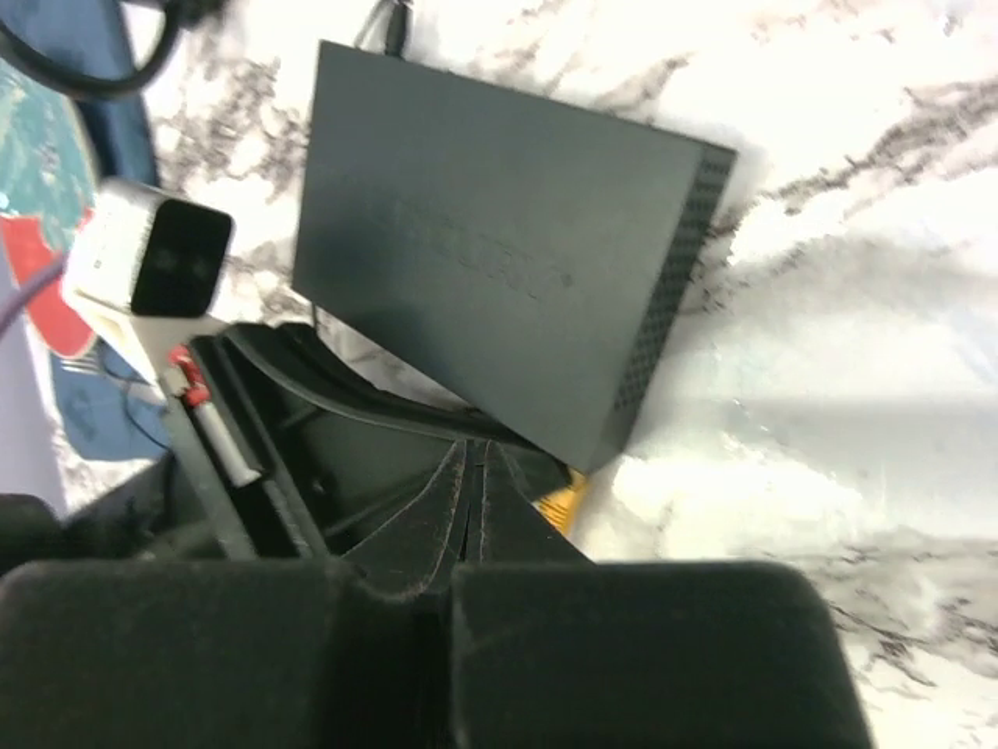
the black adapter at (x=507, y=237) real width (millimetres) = 97
